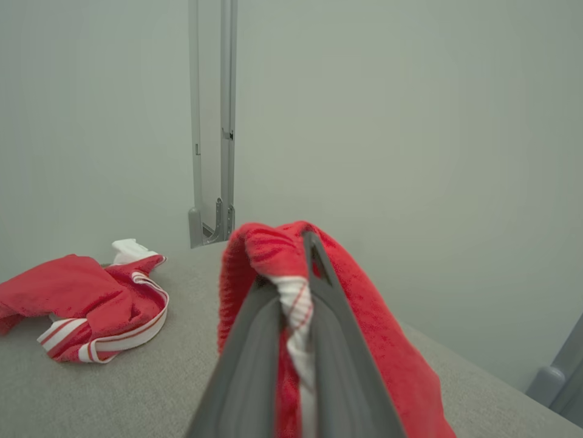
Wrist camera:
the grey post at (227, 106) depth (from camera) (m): 1.002
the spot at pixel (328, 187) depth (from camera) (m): 0.800
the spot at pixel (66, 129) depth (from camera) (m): 0.707
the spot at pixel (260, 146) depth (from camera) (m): 0.950
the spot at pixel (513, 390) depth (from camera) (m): 0.360
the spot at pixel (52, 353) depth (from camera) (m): 0.304
